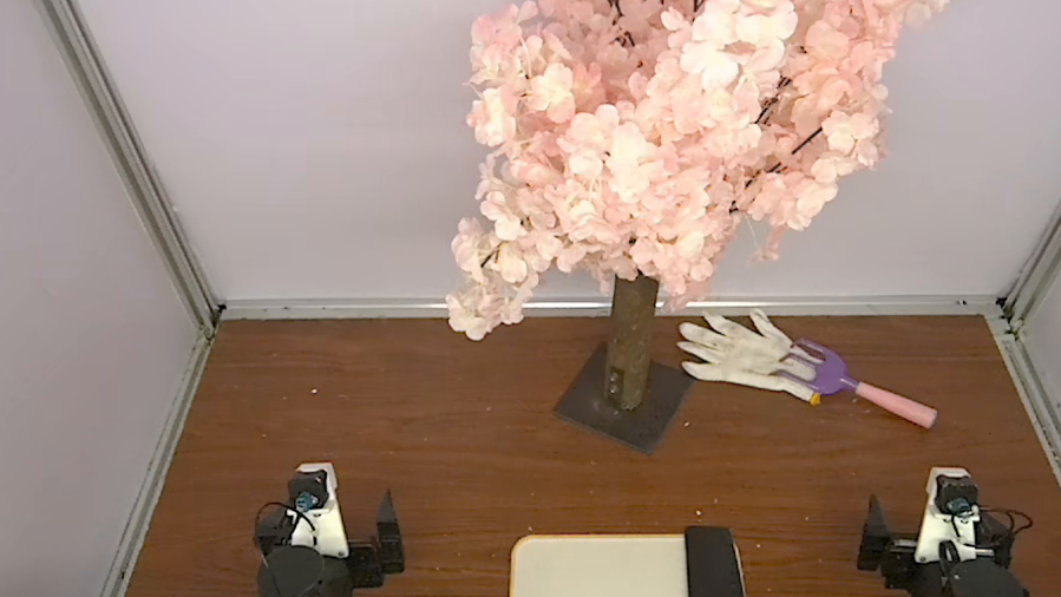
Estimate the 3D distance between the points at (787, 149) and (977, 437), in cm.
54.2
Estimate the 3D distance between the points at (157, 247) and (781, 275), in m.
0.88
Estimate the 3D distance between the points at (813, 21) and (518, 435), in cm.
59.8
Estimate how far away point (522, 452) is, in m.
1.10
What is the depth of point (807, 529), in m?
1.01
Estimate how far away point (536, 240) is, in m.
0.73
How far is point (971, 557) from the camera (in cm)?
79.6
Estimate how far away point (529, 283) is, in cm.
77.7
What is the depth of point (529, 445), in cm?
109.8
